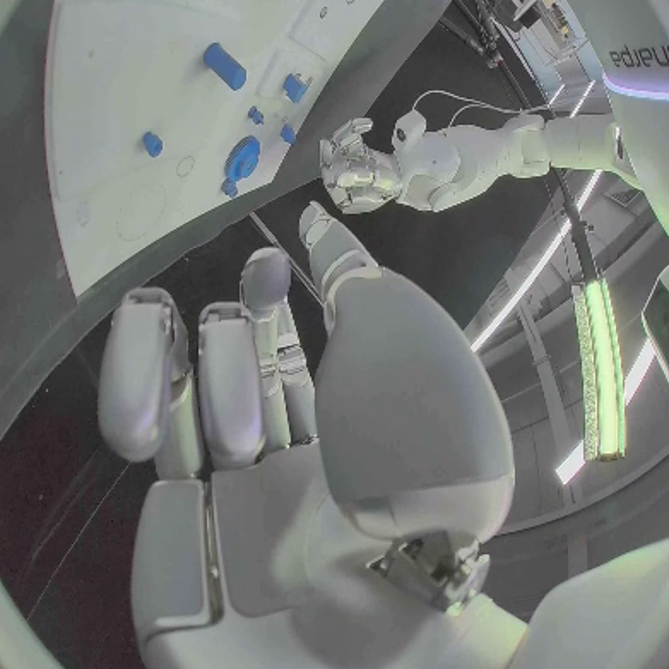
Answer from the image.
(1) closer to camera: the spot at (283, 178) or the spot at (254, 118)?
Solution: spot at (254, 118)
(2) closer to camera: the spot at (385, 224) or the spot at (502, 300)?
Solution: spot at (385, 224)
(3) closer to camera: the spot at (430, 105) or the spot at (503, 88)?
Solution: spot at (503, 88)
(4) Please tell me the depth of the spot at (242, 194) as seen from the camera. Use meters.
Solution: 0.366
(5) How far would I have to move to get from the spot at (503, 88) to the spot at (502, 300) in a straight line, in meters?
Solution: 2.445
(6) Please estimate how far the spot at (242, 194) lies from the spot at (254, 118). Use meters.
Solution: 0.161
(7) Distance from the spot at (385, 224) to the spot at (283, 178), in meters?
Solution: 0.711
